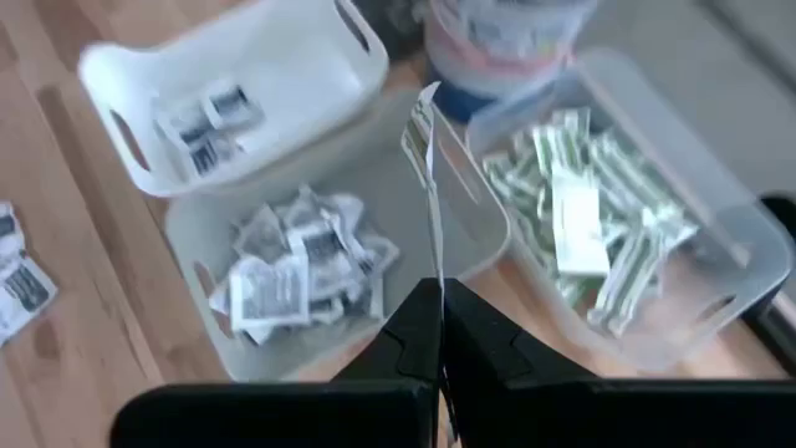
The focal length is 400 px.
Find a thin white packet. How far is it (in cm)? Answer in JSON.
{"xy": [269, 290], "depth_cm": 28.0}
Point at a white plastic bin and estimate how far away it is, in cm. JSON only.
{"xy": [725, 271], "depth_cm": 29.1}
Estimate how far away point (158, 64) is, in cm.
32.5
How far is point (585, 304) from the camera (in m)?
0.292
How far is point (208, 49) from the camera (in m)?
0.338
